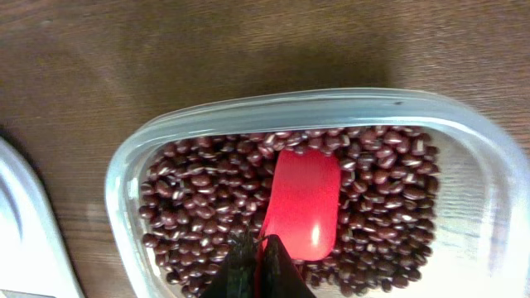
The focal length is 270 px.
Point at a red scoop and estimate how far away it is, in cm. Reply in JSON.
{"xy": [301, 218], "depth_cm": 11.5}
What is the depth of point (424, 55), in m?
0.142
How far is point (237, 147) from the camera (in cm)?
12.4
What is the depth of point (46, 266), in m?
0.222
